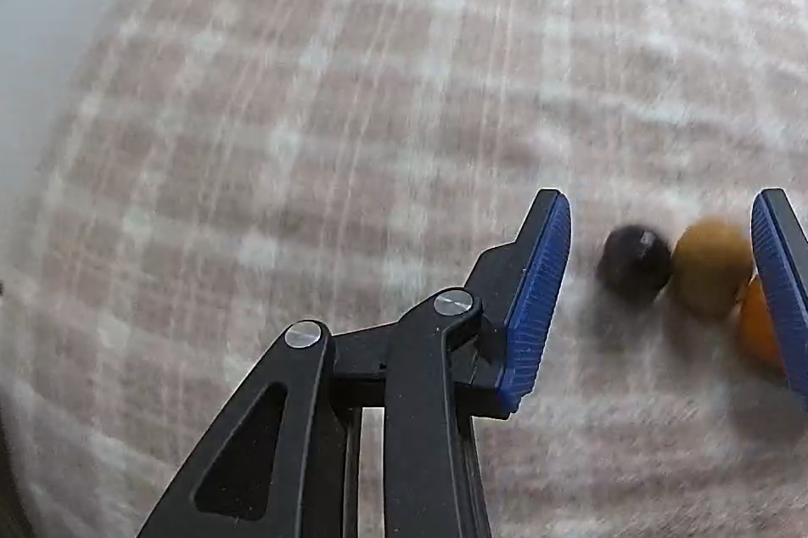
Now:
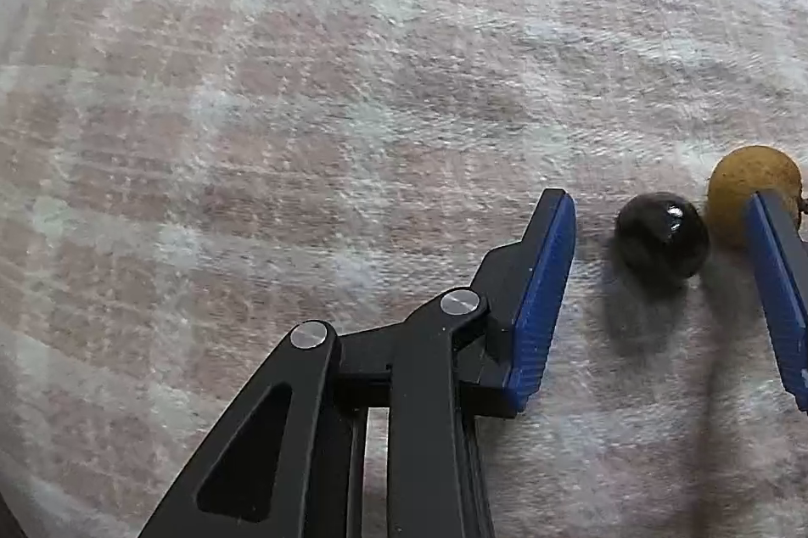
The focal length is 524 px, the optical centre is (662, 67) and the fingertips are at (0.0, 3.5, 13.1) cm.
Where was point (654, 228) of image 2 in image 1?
[635, 250]
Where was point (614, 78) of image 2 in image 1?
[614, 134]
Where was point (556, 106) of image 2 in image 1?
[564, 157]
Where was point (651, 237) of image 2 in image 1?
[633, 257]
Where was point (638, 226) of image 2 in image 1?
[623, 249]
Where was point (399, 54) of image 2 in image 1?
[439, 111]
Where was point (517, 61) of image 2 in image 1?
[534, 118]
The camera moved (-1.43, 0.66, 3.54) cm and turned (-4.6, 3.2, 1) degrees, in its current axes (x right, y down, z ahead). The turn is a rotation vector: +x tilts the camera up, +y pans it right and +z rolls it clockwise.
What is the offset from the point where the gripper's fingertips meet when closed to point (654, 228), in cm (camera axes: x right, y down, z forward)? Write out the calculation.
Match in image 1: (635, 250)
Lens distortion: small
Without the rotation = (635, 250) rotated by (4.6, -3.2, -1) degrees = (609, 205)
Parallax in x = 609 - 654 = -45 px
Pixels from centre = 609 - 662 = -53 px
Depth = (focal length × move right - pixels from centre × move ahead) / parallax = (524 × (-1.43) - (-53) × 3.54) / (-45) = (-749.32 - (-187.62)) / (-45) = -561.7 / (-45) = 12.5 cm
Right of the camera ≈ -0.2 cm
Down from the camera ≈ 4.0 cm
Offset = (right, down, depth) - fingertips = (-0.2, 4.0, 12.5) - (0.0, 3.5, 13.1) = (-0.2, 0.5, -0.6) cm
Between the fingers? yes
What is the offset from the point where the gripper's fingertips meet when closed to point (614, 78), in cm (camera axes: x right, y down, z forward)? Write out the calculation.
Match in image 1: (614, 134)
Lens distortion: small
Without the rotation = (614, 134) rotated by (4.6, -3.2, -1) degrees = (586, 93)
Parallax in x = 586 - 614 = -28 px
Pixels from centre = 586 - 662 = -76 px
Depth = (focal length × move right - pixels from centre × move ahead) / parallax = (524 × (-1.43) - (-76) × 3.54) / (-28) = (-749.32 - (-269.04)) / (-28) = -480.28 / (-28) = 17.2 cm
Right of the camera = (x - centre x) × depth / focal length = (614 - 662) × 17.2 / 524 = -1.6 cm
Down from the camera = (y - centre y) × depth / focal length = (78 - 67) × 17.2 / 524 = 0.4 cm
Offset = (right, down, depth) - fingertips = (-1.6, 0.4, 17.2) - (0.0, 3.5, 13.1) = (-1.6, -3.1, 4.1) cm
Between the fingers? no
